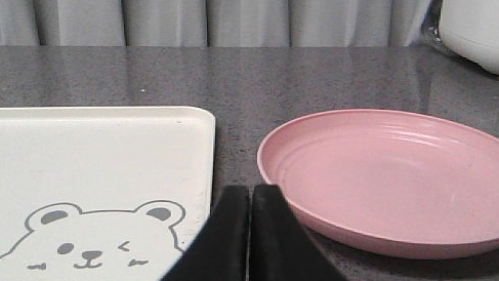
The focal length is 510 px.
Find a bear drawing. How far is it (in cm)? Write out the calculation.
Position in the image: (75, 254)
Edge pixels: (4, 253), (179, 248)
Apparent size = sqrt((179 - 4)^2 + (253 - 248)^2) = 175 px
Actual size ≈ 10.5 cm
Depth = focal length * actual size / apparent size = 510 * 10.5 / 175 = 30.6 cm
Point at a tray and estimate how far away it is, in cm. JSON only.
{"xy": [389, 183], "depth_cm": 38.3}
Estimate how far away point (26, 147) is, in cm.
44.0
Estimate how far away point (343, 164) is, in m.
0.41
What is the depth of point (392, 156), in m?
0.42
